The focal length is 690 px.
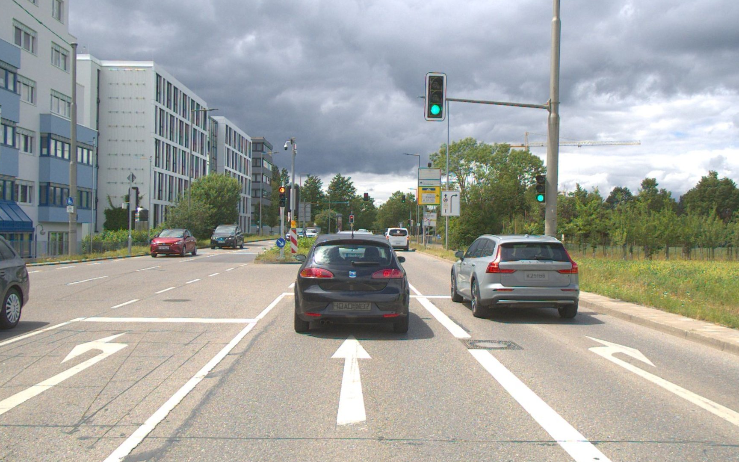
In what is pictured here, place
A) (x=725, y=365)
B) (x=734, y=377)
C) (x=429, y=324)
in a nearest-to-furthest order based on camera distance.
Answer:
(x=734, y=377)
(x=725, y=365)
(x=429, y=324)

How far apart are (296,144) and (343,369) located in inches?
1242

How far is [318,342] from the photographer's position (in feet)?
31.2

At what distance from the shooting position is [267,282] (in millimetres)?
19739

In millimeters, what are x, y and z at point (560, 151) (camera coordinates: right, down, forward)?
(6070, -2404, 21944)

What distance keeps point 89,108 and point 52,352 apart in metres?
72.0

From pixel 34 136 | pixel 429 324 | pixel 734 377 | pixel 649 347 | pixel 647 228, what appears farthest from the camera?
pixel 647 228

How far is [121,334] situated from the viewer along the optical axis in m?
9.86

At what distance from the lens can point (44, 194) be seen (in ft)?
178

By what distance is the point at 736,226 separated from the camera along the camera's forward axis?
5518 cm

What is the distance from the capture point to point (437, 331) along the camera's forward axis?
1057cm

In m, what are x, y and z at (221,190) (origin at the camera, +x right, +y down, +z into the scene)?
(-12.81, -3.38, 59.84)

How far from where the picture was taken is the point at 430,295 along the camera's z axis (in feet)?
55.2

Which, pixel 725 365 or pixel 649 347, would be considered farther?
pixel 649 347

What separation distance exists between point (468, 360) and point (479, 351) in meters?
0.64

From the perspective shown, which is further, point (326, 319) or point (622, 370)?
point (326, 319)

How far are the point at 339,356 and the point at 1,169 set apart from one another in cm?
4550

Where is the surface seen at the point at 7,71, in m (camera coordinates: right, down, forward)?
(-24.83, -10.41, 47.12)

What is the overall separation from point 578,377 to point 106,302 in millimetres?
10299

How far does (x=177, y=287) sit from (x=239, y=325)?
297 inches

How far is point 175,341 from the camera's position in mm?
9396

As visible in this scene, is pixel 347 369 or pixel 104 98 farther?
pixel 104 98

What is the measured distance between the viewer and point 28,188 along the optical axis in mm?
52361
